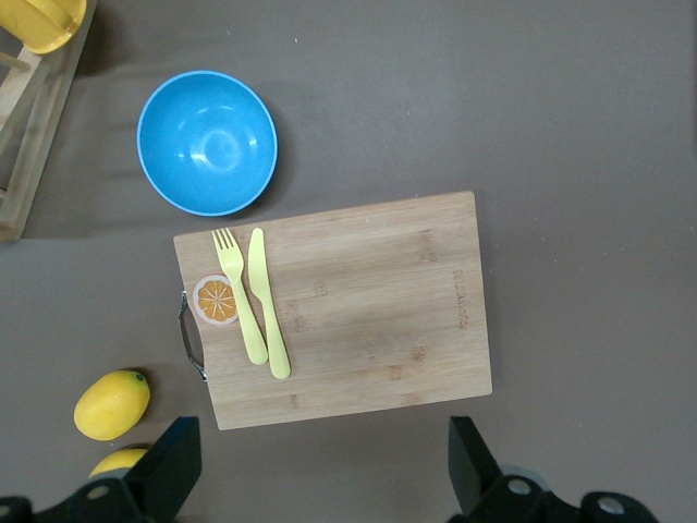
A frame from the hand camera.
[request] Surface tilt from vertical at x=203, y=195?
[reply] about 46°
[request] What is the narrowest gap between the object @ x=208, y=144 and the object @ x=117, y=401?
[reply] about 198 mm
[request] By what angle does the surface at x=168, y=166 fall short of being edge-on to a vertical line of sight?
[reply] about 40°
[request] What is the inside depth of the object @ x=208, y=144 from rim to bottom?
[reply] about 40 mm
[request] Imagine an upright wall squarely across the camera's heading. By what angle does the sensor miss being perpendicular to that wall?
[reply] about 10°
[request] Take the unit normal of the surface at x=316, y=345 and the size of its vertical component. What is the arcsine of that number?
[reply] about 89°
